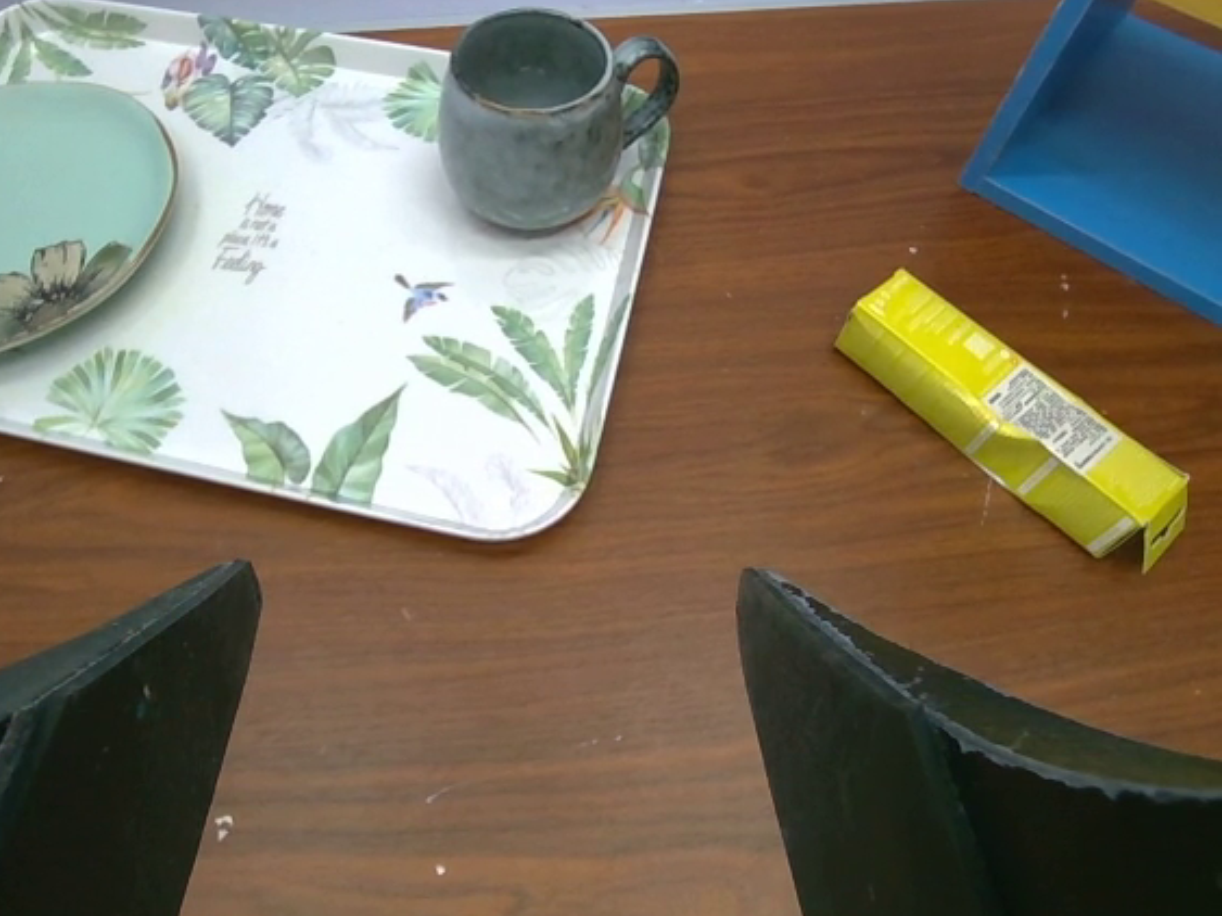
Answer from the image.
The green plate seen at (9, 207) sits 46.5cm from the camera.
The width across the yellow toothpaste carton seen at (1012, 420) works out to 5.2cm.
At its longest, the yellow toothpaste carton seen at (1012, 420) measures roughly 17.2cm.
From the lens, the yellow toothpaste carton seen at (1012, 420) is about 38.1cm away.
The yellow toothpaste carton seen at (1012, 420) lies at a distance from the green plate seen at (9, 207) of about 53.0cm.
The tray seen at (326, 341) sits 43.3cm from the camera.
